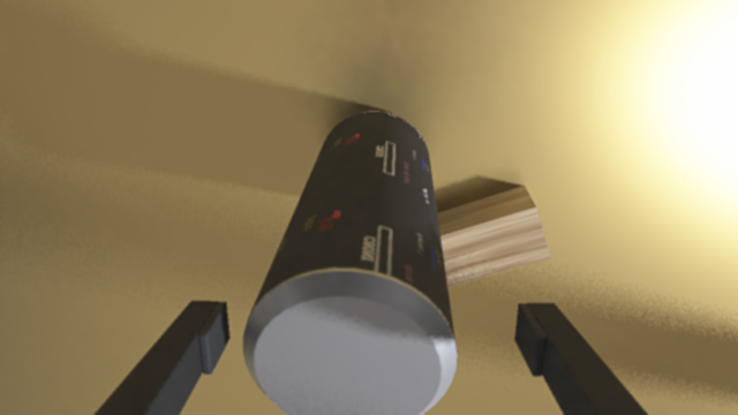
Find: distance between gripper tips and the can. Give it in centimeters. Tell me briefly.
Looks like 2.6cm.
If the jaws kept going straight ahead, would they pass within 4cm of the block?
no
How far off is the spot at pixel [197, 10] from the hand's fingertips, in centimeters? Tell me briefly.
approx 15.8cm
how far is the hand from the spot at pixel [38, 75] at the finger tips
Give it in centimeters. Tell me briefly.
approx 20.5cm
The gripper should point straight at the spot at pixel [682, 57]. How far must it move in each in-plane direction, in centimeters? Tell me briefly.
Roughly 13.1cm to the right and 6.8cm up.
